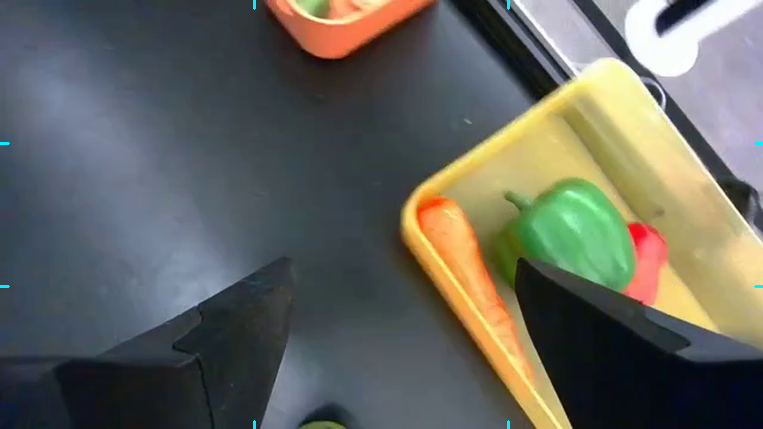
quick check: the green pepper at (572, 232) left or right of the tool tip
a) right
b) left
a
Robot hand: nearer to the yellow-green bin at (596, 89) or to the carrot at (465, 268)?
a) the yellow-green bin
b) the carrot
b
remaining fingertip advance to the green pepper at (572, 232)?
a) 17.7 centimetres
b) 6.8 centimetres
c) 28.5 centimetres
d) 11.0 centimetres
d
